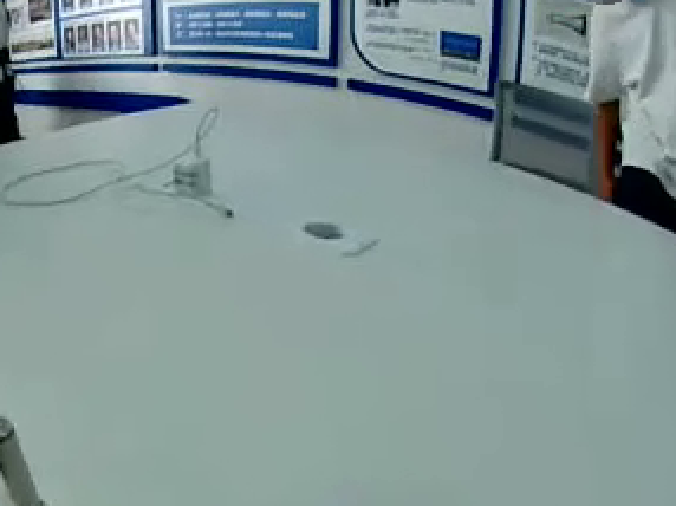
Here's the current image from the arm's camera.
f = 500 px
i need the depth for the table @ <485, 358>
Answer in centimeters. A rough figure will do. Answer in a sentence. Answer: The depth of the table @ <485, 358> is 33 cm.
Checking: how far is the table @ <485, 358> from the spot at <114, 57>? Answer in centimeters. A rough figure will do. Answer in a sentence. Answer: The actual distance between the table @ <485, 358> and the spot at <114, 57> is close to 343 cm.
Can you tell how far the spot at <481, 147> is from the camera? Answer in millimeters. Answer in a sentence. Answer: The spot at <481, 147> appears at a camera distance of 2109 mm.
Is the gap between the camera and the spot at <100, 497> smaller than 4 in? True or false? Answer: False.
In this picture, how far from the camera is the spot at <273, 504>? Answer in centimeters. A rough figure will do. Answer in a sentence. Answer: In camera coordinates, the spot at <273, 504> has a depth of 20 cm.
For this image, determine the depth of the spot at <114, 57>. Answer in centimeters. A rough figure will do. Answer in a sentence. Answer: The spot at <114, 57> appears at a camera distance of 302 cm.
